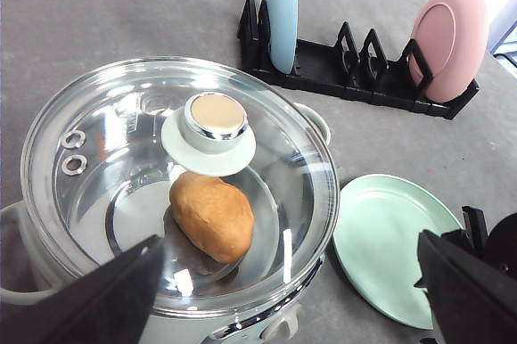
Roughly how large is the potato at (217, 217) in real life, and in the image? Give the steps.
Real size ≈ 8.7 cm
Opposite edges: (171, 187), (251, 240)
Size in the image = √((251 − 171)² + (240 − 187)²) = 96 px
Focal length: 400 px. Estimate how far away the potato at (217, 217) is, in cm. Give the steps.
Distance = focal length × real size ÷ size in the image = 400 × 8.7 ÷ 96 = 36.2 cm
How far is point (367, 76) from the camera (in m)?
0.717
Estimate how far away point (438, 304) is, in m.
0.112
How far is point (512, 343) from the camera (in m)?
0.080
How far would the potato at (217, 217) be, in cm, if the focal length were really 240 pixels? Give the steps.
Distance = focal length × real size ÷ size in the image = 240 × 8.7 ÷ 96 = 21.8 cm
